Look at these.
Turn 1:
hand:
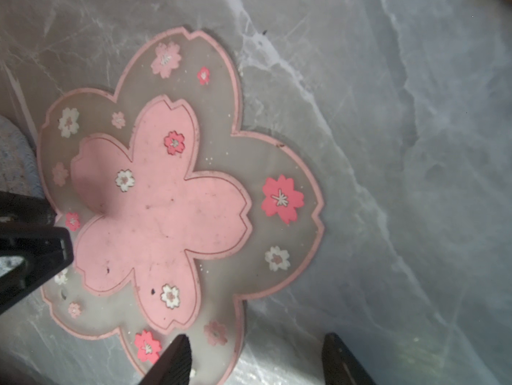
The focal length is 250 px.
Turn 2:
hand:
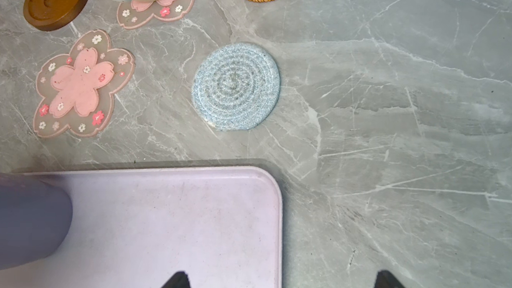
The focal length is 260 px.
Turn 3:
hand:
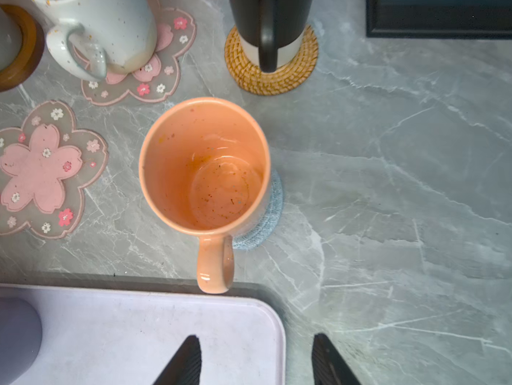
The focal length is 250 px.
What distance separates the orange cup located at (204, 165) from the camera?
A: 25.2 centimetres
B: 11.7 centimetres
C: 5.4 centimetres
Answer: A
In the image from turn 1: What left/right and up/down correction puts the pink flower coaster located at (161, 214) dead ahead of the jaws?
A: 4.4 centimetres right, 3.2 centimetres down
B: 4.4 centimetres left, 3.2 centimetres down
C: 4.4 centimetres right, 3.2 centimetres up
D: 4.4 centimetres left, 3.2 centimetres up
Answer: D
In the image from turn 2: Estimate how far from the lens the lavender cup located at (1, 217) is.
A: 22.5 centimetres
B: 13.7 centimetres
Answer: A
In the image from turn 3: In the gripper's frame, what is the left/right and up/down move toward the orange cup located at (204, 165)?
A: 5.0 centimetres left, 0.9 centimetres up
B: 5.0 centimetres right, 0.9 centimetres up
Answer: A
